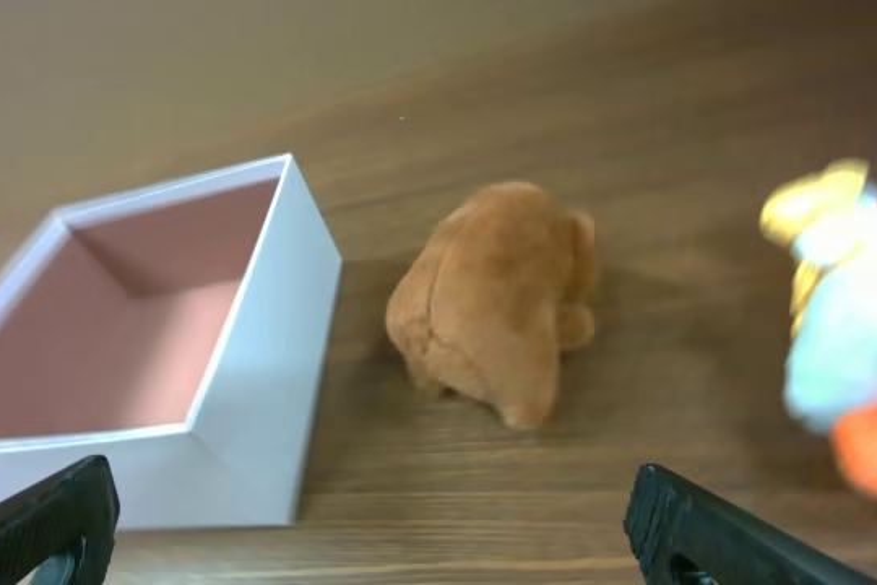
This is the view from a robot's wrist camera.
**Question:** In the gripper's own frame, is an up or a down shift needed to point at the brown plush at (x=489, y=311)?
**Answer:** down

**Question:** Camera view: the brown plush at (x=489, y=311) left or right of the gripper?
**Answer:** right

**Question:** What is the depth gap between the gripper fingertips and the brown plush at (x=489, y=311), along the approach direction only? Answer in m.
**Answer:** 0.127 m

